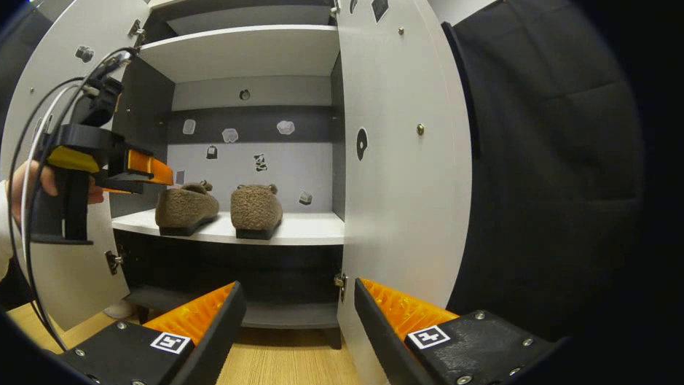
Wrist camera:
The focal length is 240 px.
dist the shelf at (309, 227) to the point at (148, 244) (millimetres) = 428
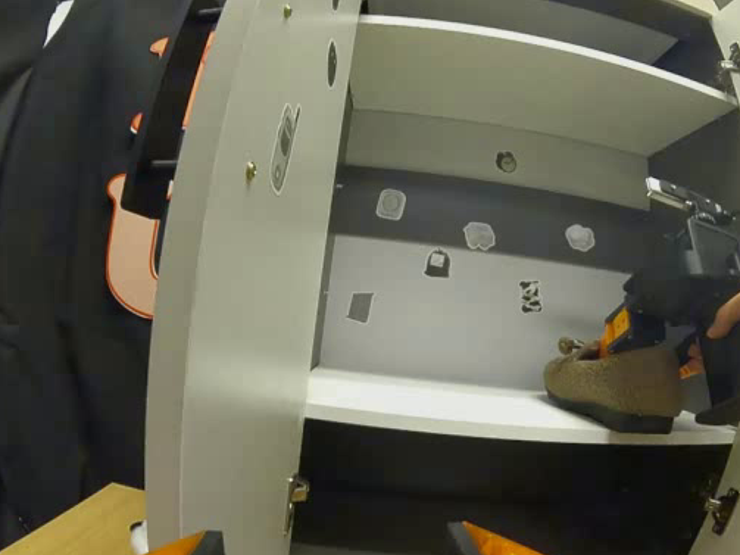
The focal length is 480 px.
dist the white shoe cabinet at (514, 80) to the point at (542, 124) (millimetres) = 145
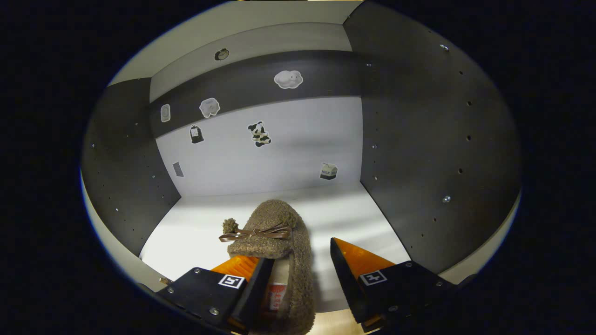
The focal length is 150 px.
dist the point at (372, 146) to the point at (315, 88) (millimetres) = 157
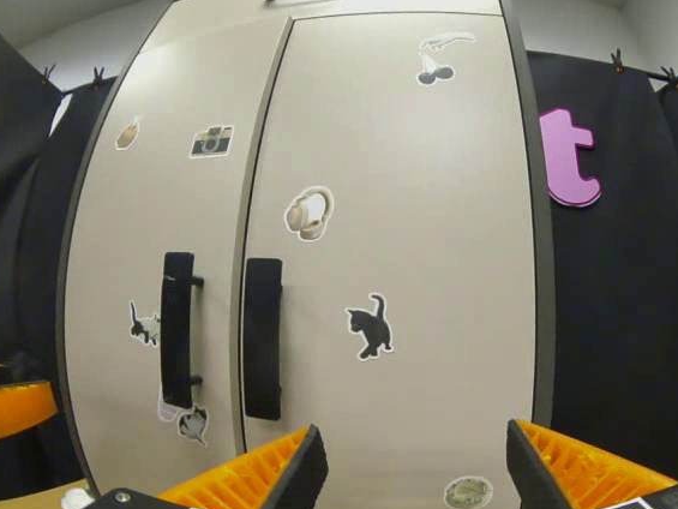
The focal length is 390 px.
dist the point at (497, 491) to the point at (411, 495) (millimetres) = 82
